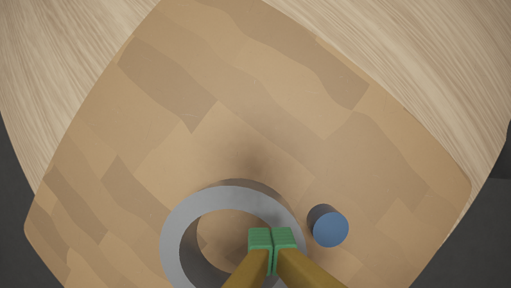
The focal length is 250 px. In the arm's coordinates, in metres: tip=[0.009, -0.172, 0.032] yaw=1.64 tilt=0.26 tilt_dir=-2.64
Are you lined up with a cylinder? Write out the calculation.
Cylinder: at (327, 225)
Going straight down, the gripper lands at: (268, 222)
Error right in the image ~ 0.045 m
Error up in the image ~ -0.007 m
Image right, in the arm's axes = (cos(yaw), sin(yaw)) = (cos(1.64), sin(1.64)) = (-0.069, 0.998)
Image up, in the arm's axes = (-sin(yaw), cos(yaw)) = (-0.998, -0.069)
Move = error right * image right + error up * image up = 0.045 * (-0.069, 0.998) + (-0.007) * (-0.998, -0.069) = (0.004, 0.045) m
Target = tip + move = (0.009, -0.172) + (0.004, 0.045) = (0.013, -0.127) m
Distance to move = sqrt(0.004**2 + 0.045**2) = 0.045 m
Lined up (within 0.02 m)? 0.045 >= 0.02, so no
